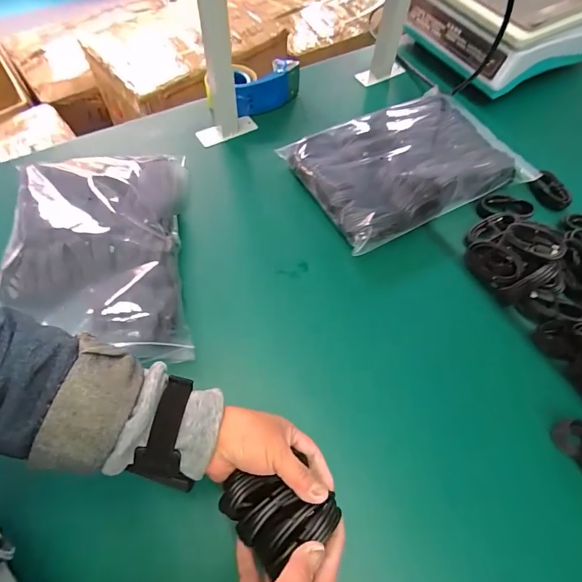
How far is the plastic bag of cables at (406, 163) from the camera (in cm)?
60.3
